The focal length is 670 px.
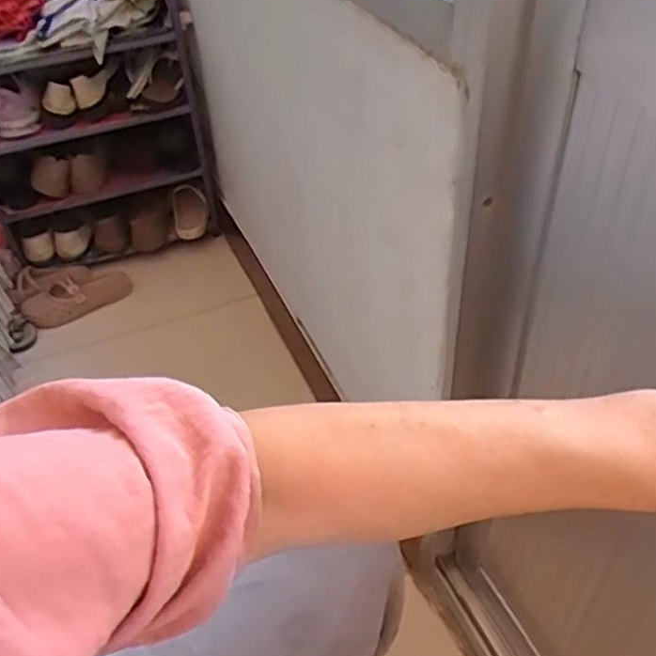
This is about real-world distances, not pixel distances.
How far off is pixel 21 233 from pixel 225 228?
54.7cm

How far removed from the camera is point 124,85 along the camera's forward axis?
1.830 meters

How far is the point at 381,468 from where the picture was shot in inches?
12.08

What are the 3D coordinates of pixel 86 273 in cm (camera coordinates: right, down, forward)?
(-61.2, -13.5, 172.6)

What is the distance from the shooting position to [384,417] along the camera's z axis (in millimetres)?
322

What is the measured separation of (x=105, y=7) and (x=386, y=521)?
171.6 centimetres

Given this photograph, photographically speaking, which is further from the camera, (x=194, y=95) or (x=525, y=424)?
(x=194, y=95)

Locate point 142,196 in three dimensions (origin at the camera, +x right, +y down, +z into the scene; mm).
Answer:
(-500, -350, 1851)

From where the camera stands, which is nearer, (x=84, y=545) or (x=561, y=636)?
(x=84, y=545)

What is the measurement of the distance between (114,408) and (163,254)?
64.30 inches

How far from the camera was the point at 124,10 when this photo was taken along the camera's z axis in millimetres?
1682

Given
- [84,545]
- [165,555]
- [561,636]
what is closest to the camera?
[84,545]

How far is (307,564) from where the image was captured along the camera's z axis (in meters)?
0.516

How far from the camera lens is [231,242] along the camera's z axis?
6.047ft

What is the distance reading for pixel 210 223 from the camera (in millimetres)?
1957

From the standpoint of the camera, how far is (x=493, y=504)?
1.027 ft

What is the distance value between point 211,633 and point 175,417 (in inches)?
10.81

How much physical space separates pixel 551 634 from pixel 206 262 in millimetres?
1297

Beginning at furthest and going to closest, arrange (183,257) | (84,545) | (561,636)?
(183,257) > (561,636) > (84,545)

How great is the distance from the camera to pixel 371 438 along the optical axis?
1.031ft

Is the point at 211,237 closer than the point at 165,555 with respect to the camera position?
No

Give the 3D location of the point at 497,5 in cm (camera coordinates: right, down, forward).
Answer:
(12.4, -23.4, 51.3)

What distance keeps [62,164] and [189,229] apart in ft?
1.224
